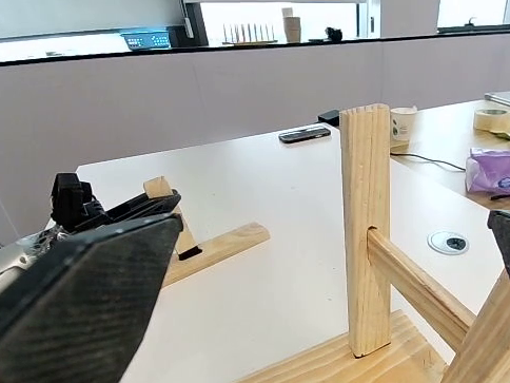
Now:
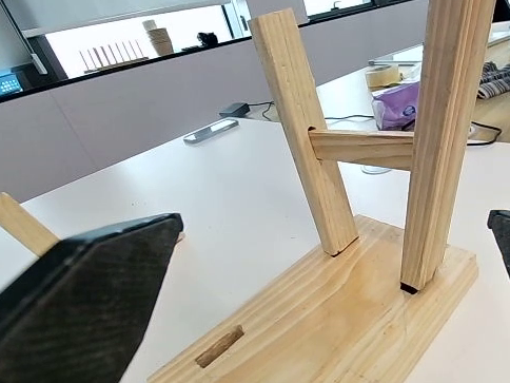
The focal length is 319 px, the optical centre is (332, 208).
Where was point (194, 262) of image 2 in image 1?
[236, 287]
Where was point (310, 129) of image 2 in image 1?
[370, 228]
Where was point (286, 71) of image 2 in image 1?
[360, 174]
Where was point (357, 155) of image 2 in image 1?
[405, 290]
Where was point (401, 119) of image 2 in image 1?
[495, 189]
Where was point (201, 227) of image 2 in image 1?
[256, 248]
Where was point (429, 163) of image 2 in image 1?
[473, 374]
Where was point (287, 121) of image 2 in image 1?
[349, 217]
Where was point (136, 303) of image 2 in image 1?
on the gripper
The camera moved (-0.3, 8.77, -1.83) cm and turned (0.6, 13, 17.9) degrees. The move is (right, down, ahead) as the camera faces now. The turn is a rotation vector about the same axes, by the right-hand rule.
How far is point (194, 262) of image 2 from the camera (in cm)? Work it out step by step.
Same point in image 1: (236, 287)
Lens distortion: small
Without the rotation = (236, 287) rotated by (-0.6, -13, -17.9) degrees = (184, 338)
Shift in y = 338 − 262 = 76 px
Pixels from centre = 338 − 208 = 130 px
Depth = (focal length × move down − pixels from centre × move ahead) / shift = (319 × 8.77 − 130 × (-1.83)) / 76 = (2797.63 − (-237.9)) / 76 = 3035.53 / 76 = 39.9 cm
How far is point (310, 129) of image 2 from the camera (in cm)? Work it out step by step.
Same point in image 1: (370, 228)
Lens distortion: small
Without the rotation = (370, 228) rotated by (-0.6, -13, -17.9) degrees = (303, 230)
Shift in y = 230 − 129 = 101 px
Pixels from centre = 230 − 208 = 22 px
Depth = (focal length × move down − pixels from centre × move ahead) / shift = (319 × 8.77 − 22 × (-1.83)) / 101 = (2797.63 − (-40.26)) / 101 = 2837.89 / 101 = 28.1 cm
